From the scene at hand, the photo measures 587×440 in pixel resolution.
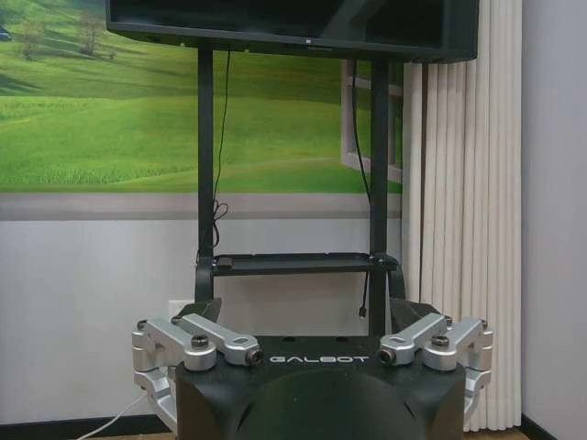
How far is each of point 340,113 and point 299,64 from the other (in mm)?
200

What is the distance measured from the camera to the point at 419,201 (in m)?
1.07

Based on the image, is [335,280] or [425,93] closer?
[425,93]

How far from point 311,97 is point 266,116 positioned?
0.16m

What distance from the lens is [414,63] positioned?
104.8 cm

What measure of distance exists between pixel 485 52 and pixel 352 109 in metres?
0.42

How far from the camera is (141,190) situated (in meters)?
1.10

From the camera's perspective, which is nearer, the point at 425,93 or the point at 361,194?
the point at 425,93

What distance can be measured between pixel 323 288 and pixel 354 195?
1.058 feet

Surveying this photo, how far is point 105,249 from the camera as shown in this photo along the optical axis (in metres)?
1.09

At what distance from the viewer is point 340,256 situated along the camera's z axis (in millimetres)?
1075

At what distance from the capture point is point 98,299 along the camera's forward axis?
1.10 m

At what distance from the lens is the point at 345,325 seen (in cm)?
120.7

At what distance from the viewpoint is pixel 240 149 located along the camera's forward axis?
112.4 cm

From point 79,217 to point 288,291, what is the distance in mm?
683

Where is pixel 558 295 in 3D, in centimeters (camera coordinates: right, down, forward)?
(77.6, 20.8, 101.8)

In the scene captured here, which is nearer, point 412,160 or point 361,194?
point 412,160

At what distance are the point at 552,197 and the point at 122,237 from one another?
1.28 m

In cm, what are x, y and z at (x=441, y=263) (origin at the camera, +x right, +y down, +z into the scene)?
(46.3, 12.2, 107.8)

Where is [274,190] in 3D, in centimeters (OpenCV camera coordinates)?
(-4.3, -10.5, 114.6)

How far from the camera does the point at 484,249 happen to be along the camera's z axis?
3.581 feet
